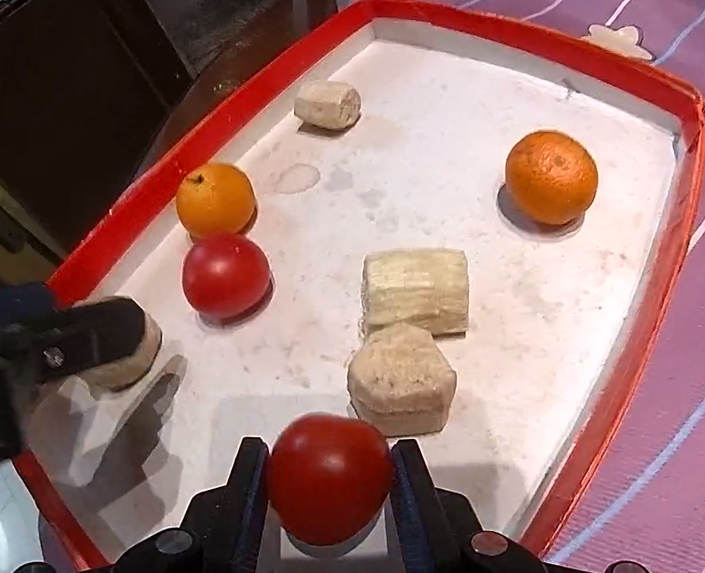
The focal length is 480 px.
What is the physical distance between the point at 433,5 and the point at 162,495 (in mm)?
277

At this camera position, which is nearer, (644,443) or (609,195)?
(644,443)

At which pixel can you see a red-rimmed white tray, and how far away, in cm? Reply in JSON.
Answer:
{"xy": [684, 104], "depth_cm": 17.5}

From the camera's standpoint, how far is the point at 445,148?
0.21 metres

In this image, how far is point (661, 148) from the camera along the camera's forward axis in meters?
0.19

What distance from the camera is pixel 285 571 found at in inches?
5.00

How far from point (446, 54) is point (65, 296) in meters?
0.24

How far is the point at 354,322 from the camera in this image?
0.559 feet

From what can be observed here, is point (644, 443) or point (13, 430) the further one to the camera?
point (644, 443)

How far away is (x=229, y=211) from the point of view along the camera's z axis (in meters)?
0.19

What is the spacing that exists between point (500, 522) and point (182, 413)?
0.12 metres

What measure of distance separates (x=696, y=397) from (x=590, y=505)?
5.5 centimetres

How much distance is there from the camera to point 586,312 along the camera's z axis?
15.5 centimetres

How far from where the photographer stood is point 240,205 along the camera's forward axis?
0.19 m

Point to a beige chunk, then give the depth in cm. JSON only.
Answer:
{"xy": [401, 381], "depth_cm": 12.4}

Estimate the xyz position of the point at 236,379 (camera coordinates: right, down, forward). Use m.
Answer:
(-0.042, 0.034, 0.167)

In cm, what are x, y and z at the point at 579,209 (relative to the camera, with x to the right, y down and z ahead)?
(8.3, -2.9, 16.0)

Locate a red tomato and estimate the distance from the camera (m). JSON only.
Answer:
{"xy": [329, 485], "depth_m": 0.101}

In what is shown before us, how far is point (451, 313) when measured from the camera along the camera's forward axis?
14.7 centimetres

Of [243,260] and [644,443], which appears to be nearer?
[644,443]
